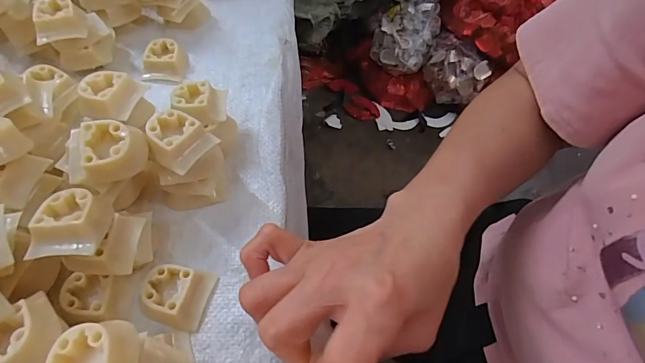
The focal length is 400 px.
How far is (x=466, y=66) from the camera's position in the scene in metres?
1.166

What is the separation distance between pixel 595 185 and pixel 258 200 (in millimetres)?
223

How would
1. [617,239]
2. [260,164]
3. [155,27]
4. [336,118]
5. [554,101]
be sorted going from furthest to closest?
[336,118]
[155,27]
[260,164]
[554,101]
[617,239]

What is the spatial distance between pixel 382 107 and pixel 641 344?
1149 millimetres

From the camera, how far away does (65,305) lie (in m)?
0.251

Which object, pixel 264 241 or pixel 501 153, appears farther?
pixel 501 153

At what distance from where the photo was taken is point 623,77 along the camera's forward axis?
0.758 feet

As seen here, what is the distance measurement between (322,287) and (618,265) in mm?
157

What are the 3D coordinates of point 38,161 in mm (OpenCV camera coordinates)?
(-190, -14, 266)

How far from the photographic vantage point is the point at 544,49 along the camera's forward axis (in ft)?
0.912

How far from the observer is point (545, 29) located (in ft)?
0.928

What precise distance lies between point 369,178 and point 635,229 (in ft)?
3.224

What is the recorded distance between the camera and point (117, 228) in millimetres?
249

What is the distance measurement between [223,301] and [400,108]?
1139 mm

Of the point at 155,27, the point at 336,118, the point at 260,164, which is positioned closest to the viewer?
the point at 260,164

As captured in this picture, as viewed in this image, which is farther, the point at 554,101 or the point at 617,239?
the point at 554,101

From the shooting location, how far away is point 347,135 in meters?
1.251

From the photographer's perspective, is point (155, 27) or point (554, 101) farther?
point (155, 27)

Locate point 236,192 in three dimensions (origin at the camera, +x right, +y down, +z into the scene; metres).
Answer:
(-0.068, 0.009, 0.313)

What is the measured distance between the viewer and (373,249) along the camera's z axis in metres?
0.204

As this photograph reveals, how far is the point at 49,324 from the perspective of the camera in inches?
8.16

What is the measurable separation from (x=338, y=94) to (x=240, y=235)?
43.66 inches

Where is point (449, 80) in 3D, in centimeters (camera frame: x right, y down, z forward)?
(38.0, -30.1, 118.9)
